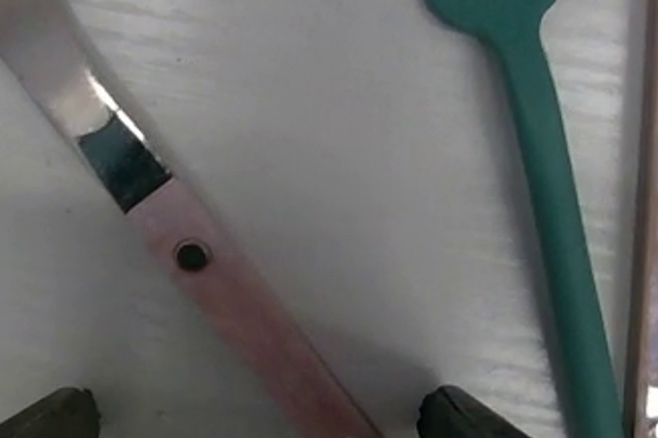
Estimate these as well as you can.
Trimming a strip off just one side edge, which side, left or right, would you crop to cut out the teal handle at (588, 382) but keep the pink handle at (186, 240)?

right

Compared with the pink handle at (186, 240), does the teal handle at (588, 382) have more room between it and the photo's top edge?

yes

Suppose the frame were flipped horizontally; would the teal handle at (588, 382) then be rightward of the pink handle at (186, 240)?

no

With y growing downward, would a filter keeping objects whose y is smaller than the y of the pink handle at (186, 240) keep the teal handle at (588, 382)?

no

